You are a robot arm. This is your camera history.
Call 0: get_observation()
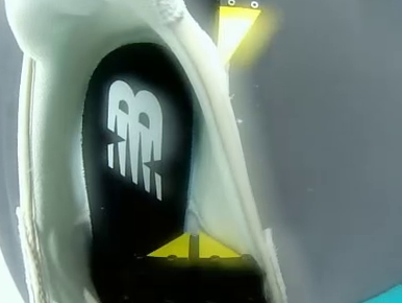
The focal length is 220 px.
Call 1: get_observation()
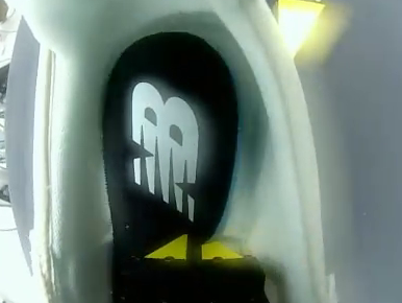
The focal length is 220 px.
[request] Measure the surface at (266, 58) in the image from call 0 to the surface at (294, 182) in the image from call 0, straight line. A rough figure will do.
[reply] Around 90 mm, point to point.
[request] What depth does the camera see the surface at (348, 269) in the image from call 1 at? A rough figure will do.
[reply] It's 116 mm away.
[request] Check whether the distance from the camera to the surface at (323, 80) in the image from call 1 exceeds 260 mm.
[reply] No.
